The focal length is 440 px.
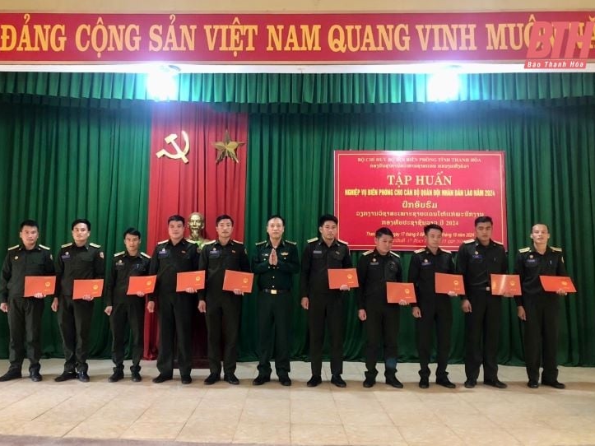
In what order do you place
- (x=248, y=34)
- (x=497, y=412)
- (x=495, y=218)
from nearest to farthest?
(x=497, y=412), (x=248, y=34), (x=495, y=218)

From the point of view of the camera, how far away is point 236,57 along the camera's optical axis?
13.1ft

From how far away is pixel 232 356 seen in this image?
4.12 m

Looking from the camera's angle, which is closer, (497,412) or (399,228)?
(497,412)

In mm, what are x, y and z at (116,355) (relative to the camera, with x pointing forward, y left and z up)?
(4154, 1740, -1269)

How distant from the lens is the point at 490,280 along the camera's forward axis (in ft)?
13.8

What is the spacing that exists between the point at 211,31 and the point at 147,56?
2.05 ft

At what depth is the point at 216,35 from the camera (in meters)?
4.00

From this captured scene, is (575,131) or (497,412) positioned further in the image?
(575,131)

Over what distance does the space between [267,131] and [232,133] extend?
442 millimetres

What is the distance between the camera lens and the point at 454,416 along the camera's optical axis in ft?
10.7

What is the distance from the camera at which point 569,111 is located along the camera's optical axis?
5.63 metres

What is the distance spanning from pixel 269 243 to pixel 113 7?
265cm

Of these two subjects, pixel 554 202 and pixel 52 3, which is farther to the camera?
pixel 554 202

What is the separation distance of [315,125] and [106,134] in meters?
2.70

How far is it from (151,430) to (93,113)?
4.28m

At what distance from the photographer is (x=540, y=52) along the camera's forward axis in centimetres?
392

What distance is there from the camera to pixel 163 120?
5.50 meters

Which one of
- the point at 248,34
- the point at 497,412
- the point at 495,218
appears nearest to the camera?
the point at 497,412

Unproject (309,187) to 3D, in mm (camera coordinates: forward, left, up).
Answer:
(5516, -144, 452)

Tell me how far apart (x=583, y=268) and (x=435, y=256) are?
2459 millimetres

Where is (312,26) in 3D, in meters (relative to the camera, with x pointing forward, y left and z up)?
(4.00, -0.13, 1.80)

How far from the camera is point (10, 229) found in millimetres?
5379
